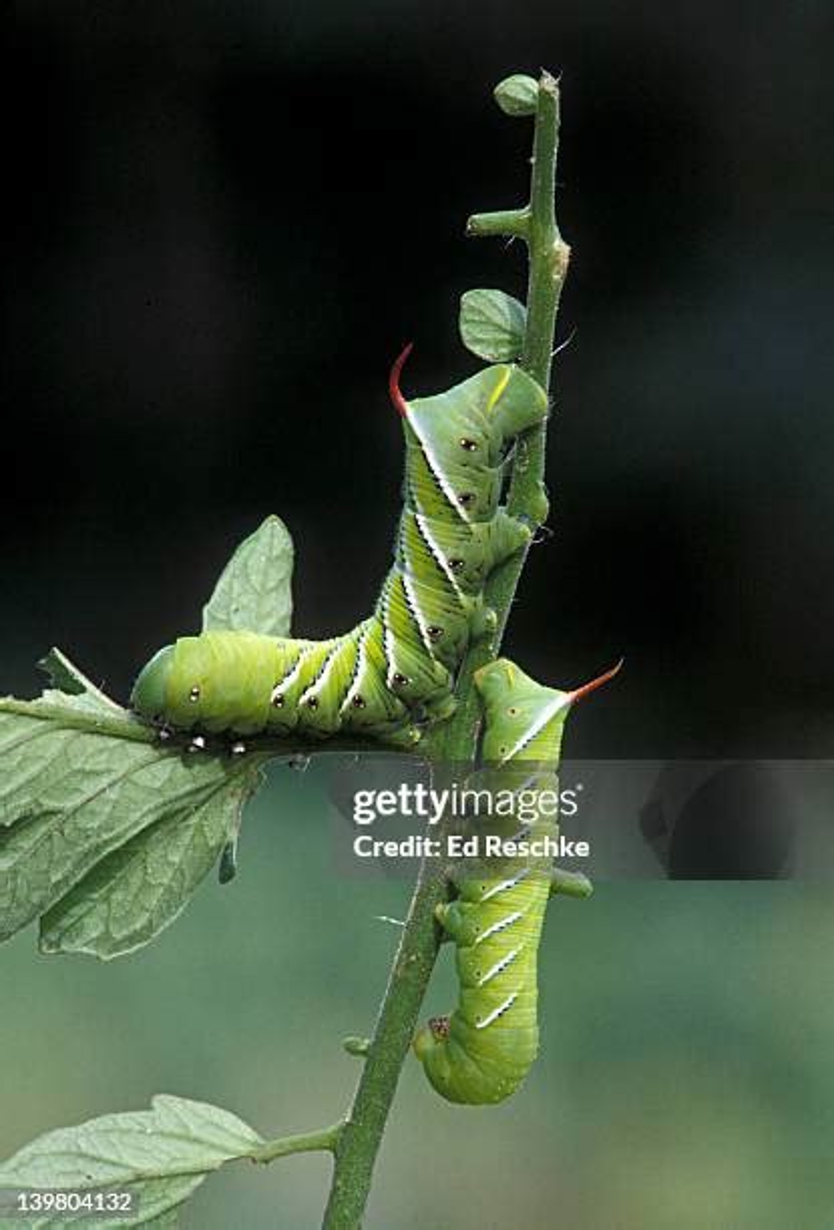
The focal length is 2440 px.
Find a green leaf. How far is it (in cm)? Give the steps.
Position in the image: (256, 585)
Endpoints: (236, 630), (282, 521)
Size in the image = sqrt((282 - 236)^2 + (630 - 521)^2) = 118 px
Real size ≈ 1.8 cm
Distance from the camera = focal length * real size / size in the image = 2440 * 1.8 / 118 = 37.2 cm
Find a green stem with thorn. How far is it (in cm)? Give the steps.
Position in the image: (461, 724)
Endpoints: (356, 1222), (557, 89)
Size in the image = sqrt((557 - 356)^2 + (1222 - 89)^2) = 1151 px
Real size ≈ 15.6 cm
Distance from the camera = focal length * real size / size in the image = 2440 * 15.6 / 1151 = 33.1 cm
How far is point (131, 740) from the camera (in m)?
0.333
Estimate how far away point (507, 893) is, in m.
0.338
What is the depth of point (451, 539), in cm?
33.5
